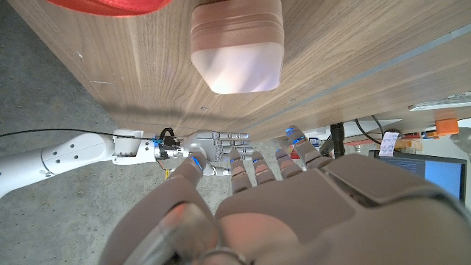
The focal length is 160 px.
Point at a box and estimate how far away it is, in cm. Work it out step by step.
Location: (235, 46)
Opposite edges: (190, 47), (283, 47)
Size in the image = 283 − 190 = 93 px
Physical size ≈ 9.1 cm
Depth = focal length × physical size / size in the image = 160 × 9.1 / 93 = 15.7 cm
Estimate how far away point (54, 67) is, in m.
0.706
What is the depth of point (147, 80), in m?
0.315
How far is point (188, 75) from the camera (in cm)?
29.5
